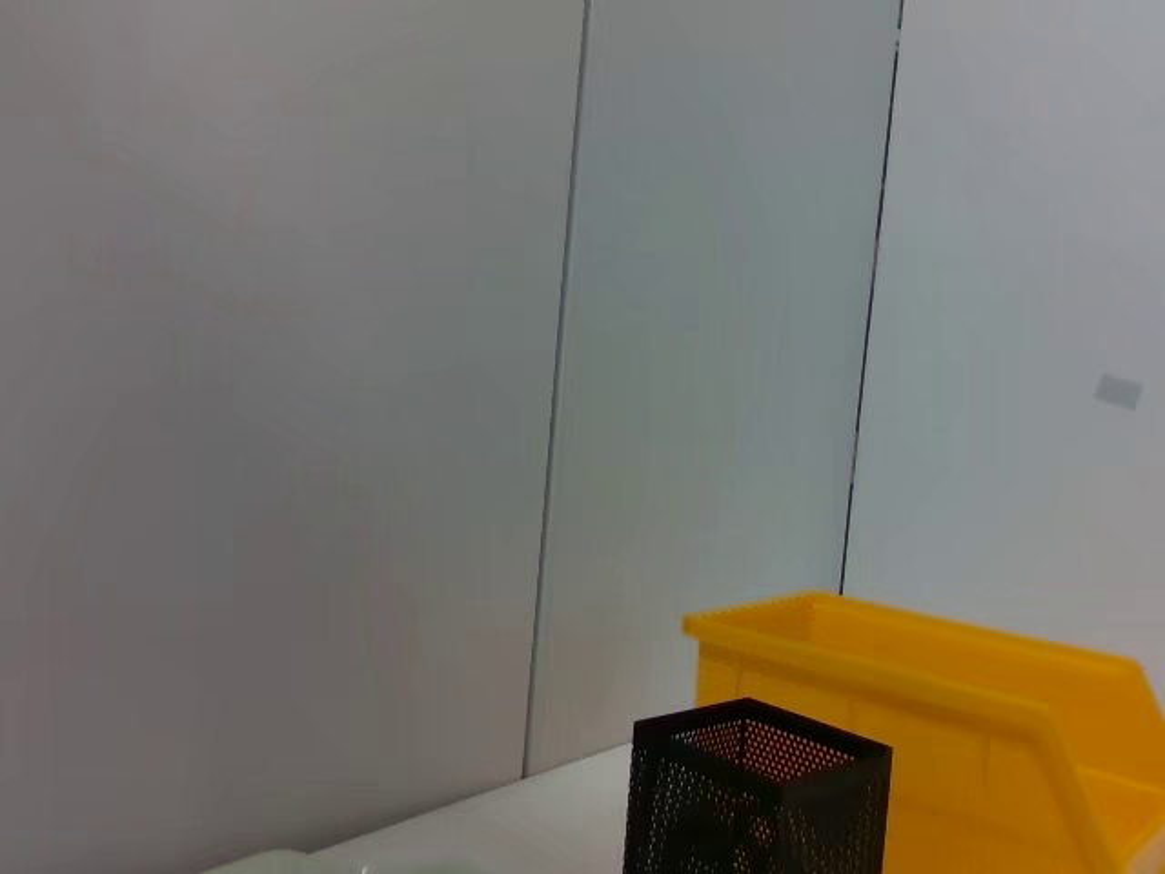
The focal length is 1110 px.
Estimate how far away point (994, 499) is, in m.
0.90
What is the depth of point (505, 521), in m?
0.63
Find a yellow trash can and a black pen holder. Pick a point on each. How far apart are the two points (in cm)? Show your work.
Yellow trash can: at (947, 712), depth ≈ 48.9 cm
Black pen holder: at (756, 794), depth ≈ 38.6 cm
Offset in the image plane ≈ 10.1 cm
Depth offset = 48.9 − 38.6 = 10.3 cm
Distance = √(offset in the image plane² + depth offset²) = √(10.1² + 10.3²) = 14.4 cm
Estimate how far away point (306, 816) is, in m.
0.55
